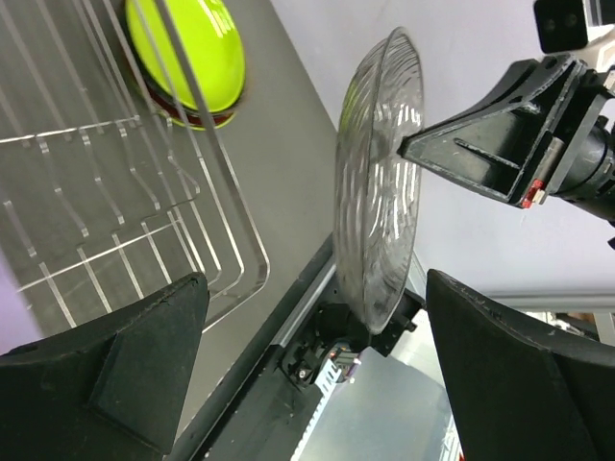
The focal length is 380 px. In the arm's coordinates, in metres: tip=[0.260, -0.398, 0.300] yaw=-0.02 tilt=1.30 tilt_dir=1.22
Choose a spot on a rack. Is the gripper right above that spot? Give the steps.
Rack: pixel (122, 199)
Where the gripper would land: (82, 311)
Gap right in the picture ≈ 0.019 m
Gap up in the picture ≈ 0.109 m
Picture right, in the arm's axes = (cos(yaw), sin(yaw)) = (cos(-0.02), sin(-0.02)) = (1.000, -0.020)
Picture up, in the arm's axes = (-sin(yaw), cos(yaw)) = (0.020, 1.000)
Move = gap right × picture right + gap up × picture up = 0.019 × (1.000, -0.020) + 0.109 × (0.020, 1.000) = (0.021, 0.109) m
New position = tip + move = (0.260, -0.398) + (0.021, 0.109) = (0.281, -0.289) m
Distance to move = √(0.021² + 0.109²) = 0.111 m
Lined up (within 0.02 m)? 0.111 ≥ 0.02, so no
